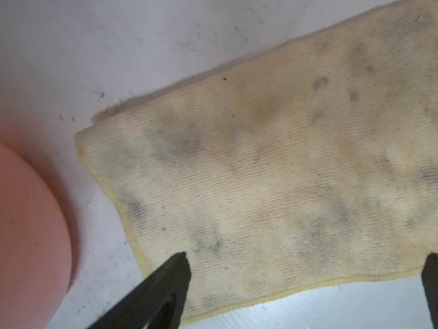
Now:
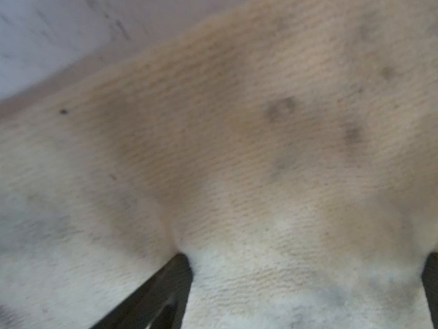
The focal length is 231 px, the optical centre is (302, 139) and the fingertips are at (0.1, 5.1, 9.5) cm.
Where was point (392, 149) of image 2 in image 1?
[373, 106]
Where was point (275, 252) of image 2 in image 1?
[308, 172]
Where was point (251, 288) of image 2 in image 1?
[290, 198]
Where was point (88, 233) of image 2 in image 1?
[209, 150]
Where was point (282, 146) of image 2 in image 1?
[319, 104]
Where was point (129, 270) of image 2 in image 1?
[222, 180]
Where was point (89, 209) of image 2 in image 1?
[214, 135]
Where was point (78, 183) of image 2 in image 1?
[215, 119]
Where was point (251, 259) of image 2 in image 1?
[294, 177]
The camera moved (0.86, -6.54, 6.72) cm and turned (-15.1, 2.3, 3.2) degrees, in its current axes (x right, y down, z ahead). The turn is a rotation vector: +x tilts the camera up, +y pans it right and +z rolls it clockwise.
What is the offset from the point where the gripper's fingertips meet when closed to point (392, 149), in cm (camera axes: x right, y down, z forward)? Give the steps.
Match in image 1: (373, 106)
Lens distortion: small
Corrected for the turn = (373, 106) rotated by (15.1, -2.3, -3.2) degrees = (364, 37)
Disparity in y = 37 - 149 = -112 px
Pixels from centre = 37 - 139 = -102 px
Depth = (focal length * move down - pixels from centre * move ahead) / disparity = (231 * (-6.54) - (-102) * 6.72) / (-112) = (-1510.74 - (-685.44)) / (-112) = -825.3 / (-112) = 7.4 cm
Right of the camera = (x - centre x) * depth / focal length = (392 - 302) * 7.4 / 231 = 2.9 cm
Down from the camera = (y - centre y) * depth / focal length = (149 - 139) * 7.4 / 231 = 0.3 cm
From the fingertips = (right, down, depth) - fingertips = (2.9, 0.3, 7.4) - (0.1, 5.1, 9.5) = (2.8, -4.8, -2.1) cm
Between the fingers? no
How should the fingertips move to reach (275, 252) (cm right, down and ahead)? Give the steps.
Match in image 1: (308, 172)
Lens distortion: small
Corrected for the turn = (308, 172) rotated by (15.1, -2.3, -3.2) degrees = (299, 111)
Disparity in y = 111 - 252 = -141 px
Pixels from centre = 111 - 139 = -28 px
Depth = (focal length * move down - pixels from centre * move ahead) / disparity = (231 * (-6.54) - (-28) * 6.72) / (-141) = (-1510.74 - (-188.16)) / (-141) = -1322.58 / (-141) = 9.4 cm
Right of the camera ~ -1.1 cm
Down from the camera ~ 4.2 cm
From the fingertips = (right, down, depth) - fingertips = (-1.1, 4.2, 9.4) - (0.1, 5.1, 9.5) = (-1.2, -0.9, -0.1) cm
Between the fingers? yes
